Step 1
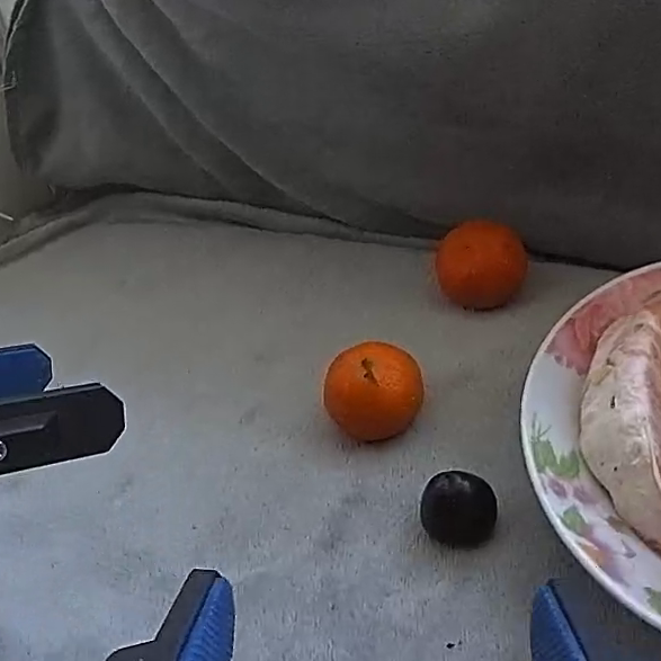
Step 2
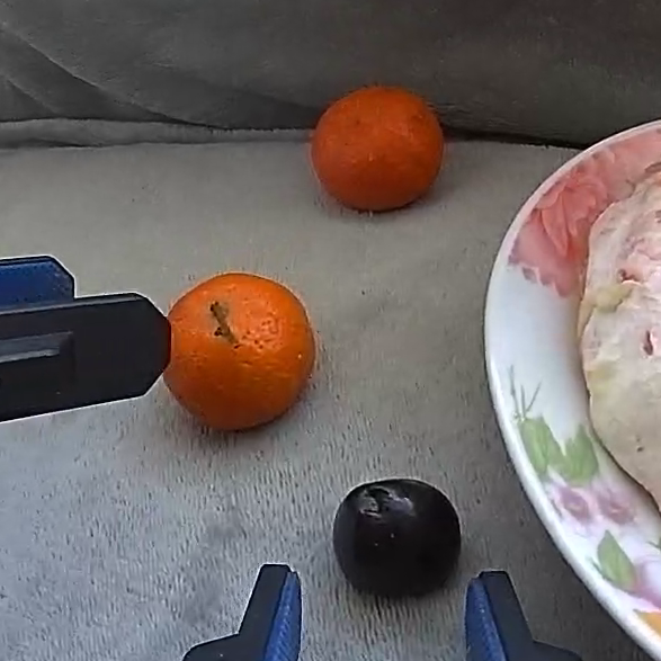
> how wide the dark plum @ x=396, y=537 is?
Best guess: 1.0 inches.
